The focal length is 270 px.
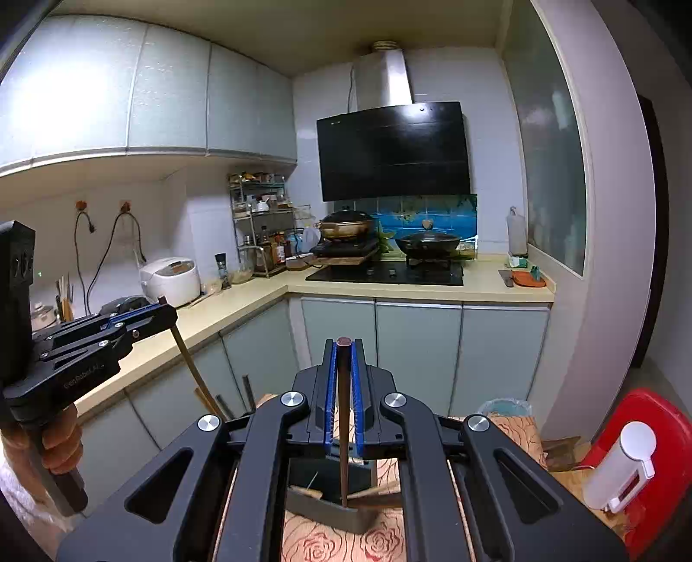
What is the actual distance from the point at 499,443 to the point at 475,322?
41.13 inches

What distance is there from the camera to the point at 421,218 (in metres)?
1.482

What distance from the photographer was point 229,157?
1.143m

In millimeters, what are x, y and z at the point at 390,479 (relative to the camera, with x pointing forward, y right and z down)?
(373, 84, 346)

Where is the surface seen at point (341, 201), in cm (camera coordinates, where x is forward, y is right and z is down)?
(163.1, -1.2, -51.8)

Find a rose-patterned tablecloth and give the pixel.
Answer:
[381, 540]

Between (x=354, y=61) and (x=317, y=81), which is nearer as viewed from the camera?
(x=354, y=61)

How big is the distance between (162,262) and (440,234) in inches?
51.42

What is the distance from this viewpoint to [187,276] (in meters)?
1.056

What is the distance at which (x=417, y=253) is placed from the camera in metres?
1.213

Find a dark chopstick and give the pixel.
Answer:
[343, 440]

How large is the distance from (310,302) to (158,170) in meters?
1.027

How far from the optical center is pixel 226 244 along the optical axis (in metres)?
1.384

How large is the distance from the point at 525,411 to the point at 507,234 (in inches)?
37.77

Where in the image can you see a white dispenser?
(618, 466)

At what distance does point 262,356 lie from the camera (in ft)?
3.710

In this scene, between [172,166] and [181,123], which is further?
[172,166]

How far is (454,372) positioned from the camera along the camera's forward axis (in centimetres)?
106.8

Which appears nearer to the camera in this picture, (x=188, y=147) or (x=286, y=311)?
(x=188, y=147)

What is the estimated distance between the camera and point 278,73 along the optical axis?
1348 mm
